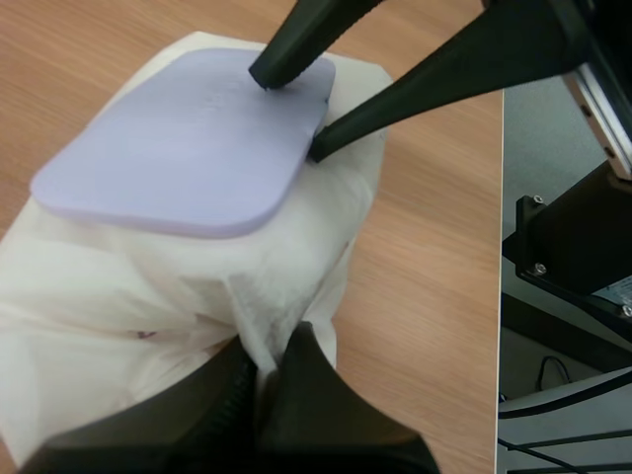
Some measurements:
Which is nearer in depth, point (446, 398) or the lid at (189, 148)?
In the comparison between point (446, 398) and the lid at (189, 148), the closer to the camera is the lid at (189, 148).
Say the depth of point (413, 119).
From where the picture was taken, point (413, 119) is about 0.315m away.
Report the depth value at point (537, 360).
Judging by eye, point (537, 360) is 1.233m from the camera.
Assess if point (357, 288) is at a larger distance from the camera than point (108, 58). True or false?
false
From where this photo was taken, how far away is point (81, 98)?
Along the camera's viewing axis, point (81, 98) is 0.221m out.
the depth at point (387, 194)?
The estimated depth of point (387, 194) from the camera is 0.258m.
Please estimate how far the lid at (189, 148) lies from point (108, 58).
Going straight from the lid at (189, 148) to point (108, 58) covers 0.199m.
